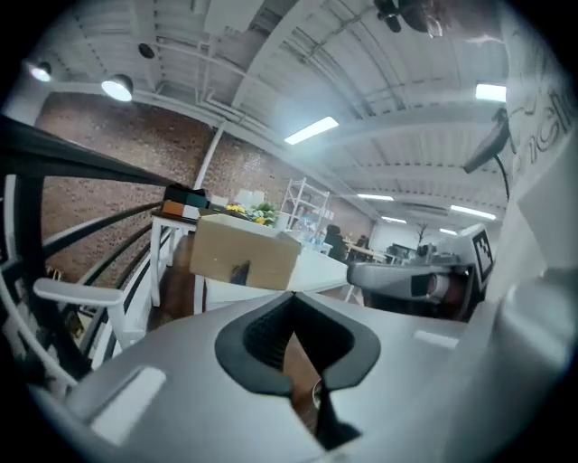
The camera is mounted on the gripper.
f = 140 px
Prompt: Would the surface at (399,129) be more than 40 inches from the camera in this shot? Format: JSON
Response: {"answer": true}

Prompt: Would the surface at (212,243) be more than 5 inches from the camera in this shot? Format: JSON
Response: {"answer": true}

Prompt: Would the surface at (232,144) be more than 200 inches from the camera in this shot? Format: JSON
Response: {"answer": false}

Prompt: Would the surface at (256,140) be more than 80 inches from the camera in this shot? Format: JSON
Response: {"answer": true}

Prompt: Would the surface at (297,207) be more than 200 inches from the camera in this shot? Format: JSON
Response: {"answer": false}

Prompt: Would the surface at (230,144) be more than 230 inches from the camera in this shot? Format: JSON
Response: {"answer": false}

